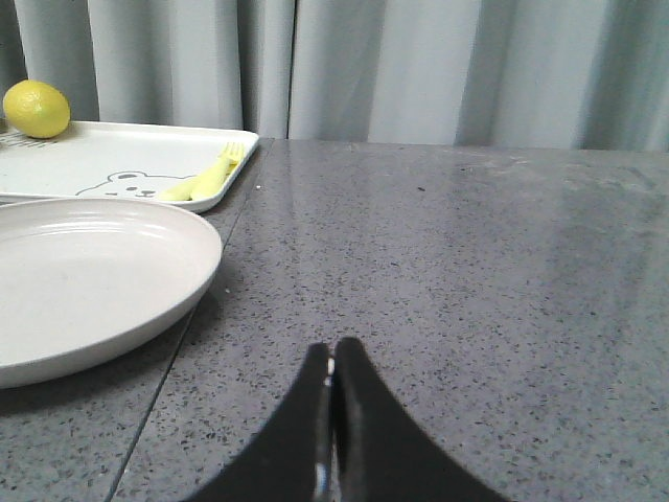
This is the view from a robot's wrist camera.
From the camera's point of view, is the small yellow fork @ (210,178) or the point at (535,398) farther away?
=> small yellow fork @ (210,178)
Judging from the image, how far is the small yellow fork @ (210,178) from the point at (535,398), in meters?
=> 0.343
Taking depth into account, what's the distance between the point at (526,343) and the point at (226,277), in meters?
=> 0.187
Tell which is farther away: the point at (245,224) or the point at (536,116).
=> point at (536,116)
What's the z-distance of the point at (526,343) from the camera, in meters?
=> 0.286
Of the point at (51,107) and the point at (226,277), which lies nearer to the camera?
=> point at (226,277)
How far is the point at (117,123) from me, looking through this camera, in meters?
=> 0.655
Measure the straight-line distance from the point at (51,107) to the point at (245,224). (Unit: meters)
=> 0.332
